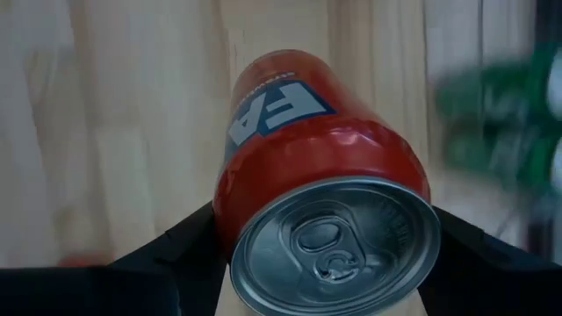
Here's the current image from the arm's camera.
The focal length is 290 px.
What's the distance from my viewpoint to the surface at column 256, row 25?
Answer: Approximately 11.6 in
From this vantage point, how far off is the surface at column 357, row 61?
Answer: Approximately 12.6 in
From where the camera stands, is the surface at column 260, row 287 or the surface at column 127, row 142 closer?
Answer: The surface at column 260, row 287
